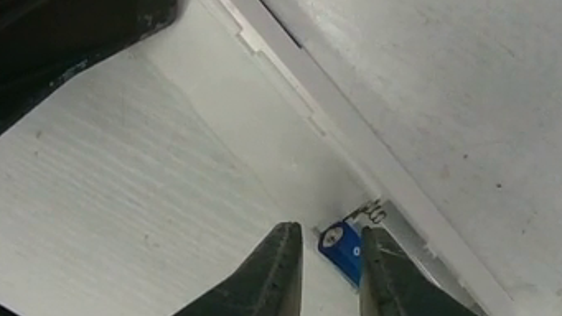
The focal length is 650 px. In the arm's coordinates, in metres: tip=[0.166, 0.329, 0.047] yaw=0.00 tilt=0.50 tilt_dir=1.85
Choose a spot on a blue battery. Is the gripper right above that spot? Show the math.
Blue battery: at (338, 241)
Where the gripper would land: (342, 195)
Offset right in the picture ≈ 0.000 m
Offset up in the picture ≈ -0.009 m
Picture right, in the arm's axes = (cos(yaw), sin(yaw)) = (cos(0.00), sin(0.00)) = (1.000, 0.000)
Picture up, in the arm's axes = (-sin(yaw), cos(yaw)) = (0.000, 1.000)
Move = offset right × picture right + offset up × picture up = 0.000 × (1.000, 0.000) + (-0.009) × (0.000, 1.000) = (0.000, -0.009) m
Target = tip + move = (0.166, 0.329) + (0.000, -0.009) = (0.166, 0.320) m
Distance to move = √(0.000² + (-0.009)²) = 0.009 m
Lined up (within 0.02 m)? 0.009 < 0.02, so yes
